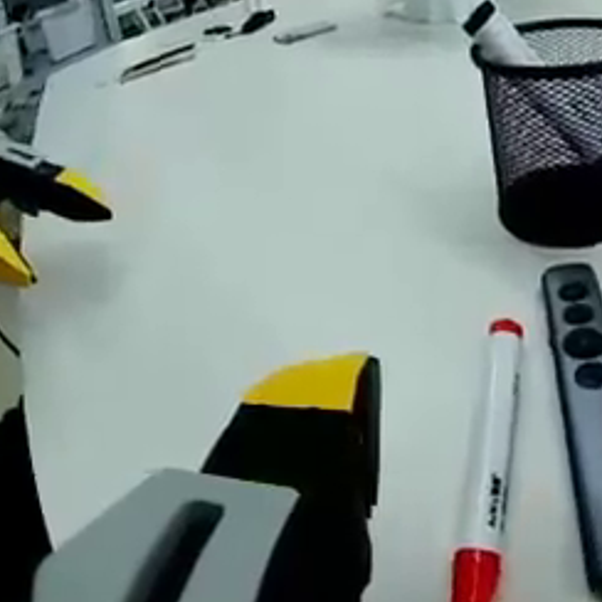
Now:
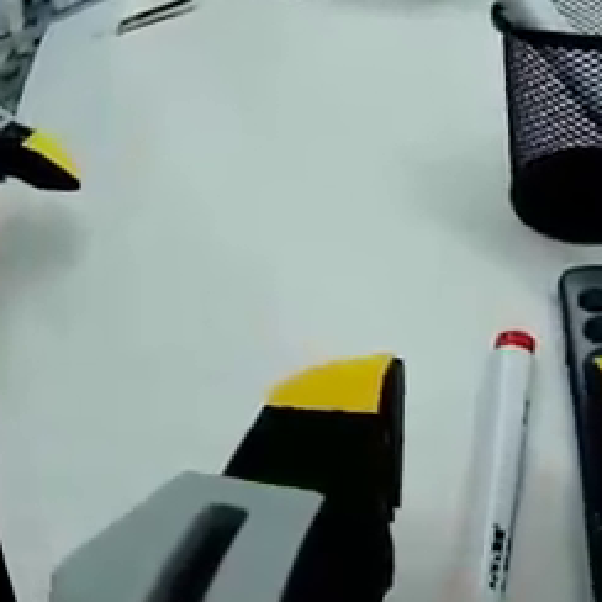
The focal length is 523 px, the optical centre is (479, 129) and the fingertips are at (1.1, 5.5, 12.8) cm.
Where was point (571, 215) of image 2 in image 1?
[551, 224]
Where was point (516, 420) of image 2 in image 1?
[508, 388]
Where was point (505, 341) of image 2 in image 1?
[497, 328]
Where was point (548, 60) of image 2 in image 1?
[521, 91]
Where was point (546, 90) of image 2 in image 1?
[521, 117]
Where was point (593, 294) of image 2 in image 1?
[571, 287]
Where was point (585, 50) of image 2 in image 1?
[551, 79]
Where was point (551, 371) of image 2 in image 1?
[537, 352]
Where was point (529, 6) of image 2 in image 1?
[503, 44]
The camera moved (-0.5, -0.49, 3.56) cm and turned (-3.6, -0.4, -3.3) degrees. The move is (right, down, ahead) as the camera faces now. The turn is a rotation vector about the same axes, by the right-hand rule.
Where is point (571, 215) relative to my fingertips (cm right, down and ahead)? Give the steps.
In image 1: (551, 224)
Lens distortion: small
With the camera's turn undone = (551, 224) rotated by (3.6, 0.4, 3.3) degrees = (549, 195)
Parallax in x = 549 − 571 = -22 px
Pixels from centre = 549 − 479 = 70 px
Depth = (focal length × move right − pixels from centre × move ahead) ÷ parallax = (523 × (-0.5) − 70 × 3.56) ÷ (-22) = (-261.5 − 249.2) ÷ (-22) = -510.7 ÷ (-22) = 23.2 cm
Right of the camera = (x − centre x) × depth ÷ focal length = (571 − 479) × 23.2 ÷ 523 = 4.1 cm
Down from the camera = (y − centre y) × depth ÷ focal length = (215 − 129) × 23.2 ÷ 523 = 3.8 cm
From the fingertips = (right, down, depth) − fingertips = (4.1, 3.8, 23.2) − (1.1, 5.5, 12.8) = (3.0, -1.7, 10.4) cm
Between the fingers? no
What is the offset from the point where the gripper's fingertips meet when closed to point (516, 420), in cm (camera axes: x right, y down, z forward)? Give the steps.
In image 1: (508, 388)
Lens distortion: too large to triangulate
Estimated depth ≈ 13.8 cm
Right of the camera ≈ 1.1 cm
Down from the camera ≈ 8.7 cm
From the fingertips = (right, down, depth) − fingertips = (1.1, 8.7, 13.8) − (1.1, 5.5, 12.8) = (0.0, 3.2, 1.0) cm
Between the fingers? no
